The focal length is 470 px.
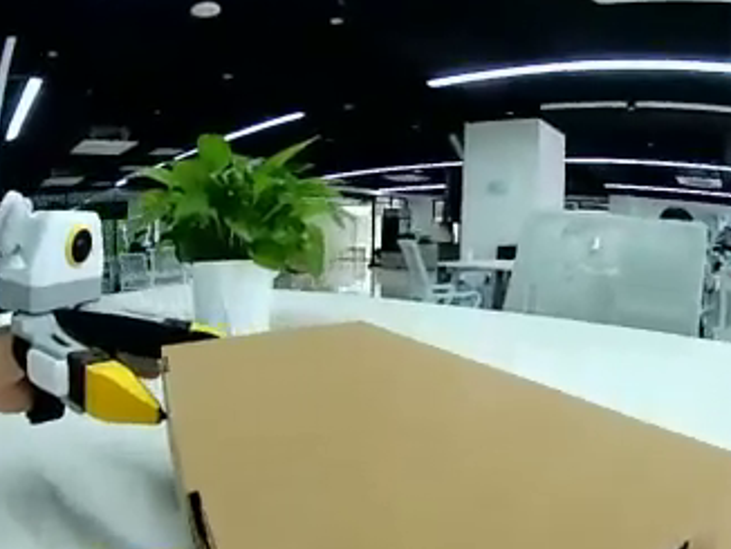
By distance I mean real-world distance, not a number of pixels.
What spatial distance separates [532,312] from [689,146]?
17.710 feet

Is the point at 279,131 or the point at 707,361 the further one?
the point at 279,131

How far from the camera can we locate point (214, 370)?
0.230m

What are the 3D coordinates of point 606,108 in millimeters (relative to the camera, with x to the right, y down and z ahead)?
(2572, -1963, 4560)

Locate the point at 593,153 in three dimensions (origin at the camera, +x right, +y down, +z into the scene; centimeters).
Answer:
(279.6, -163.7, 537.6)

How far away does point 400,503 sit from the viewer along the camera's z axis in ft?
0.349

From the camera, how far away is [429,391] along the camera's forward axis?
0.195 m

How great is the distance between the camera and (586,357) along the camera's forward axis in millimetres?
622

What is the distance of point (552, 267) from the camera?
1.025 meters

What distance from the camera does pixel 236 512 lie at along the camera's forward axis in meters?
0.103

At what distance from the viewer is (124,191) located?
5.820 meters

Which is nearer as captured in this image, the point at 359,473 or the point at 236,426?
the point at 359,473

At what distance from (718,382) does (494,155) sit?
16.980 feet

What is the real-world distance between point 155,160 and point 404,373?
21.580 feet

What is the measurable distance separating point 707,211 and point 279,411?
629.3 cm

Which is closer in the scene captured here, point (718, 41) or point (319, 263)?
point (319, 263)

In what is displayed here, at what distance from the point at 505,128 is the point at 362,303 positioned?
4.748 meters

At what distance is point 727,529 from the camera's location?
8.6cm

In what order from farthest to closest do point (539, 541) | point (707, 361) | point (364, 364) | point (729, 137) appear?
point (729, 137)
point (707, 361)
point (364, 364)
point (539, 541)

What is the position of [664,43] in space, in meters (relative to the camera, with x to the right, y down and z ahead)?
(2.113, -1.865, 2.725)

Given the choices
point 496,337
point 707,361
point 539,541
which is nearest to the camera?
point 539,541

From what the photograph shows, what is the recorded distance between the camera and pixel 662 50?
2834 mm

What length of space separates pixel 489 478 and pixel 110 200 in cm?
687.5
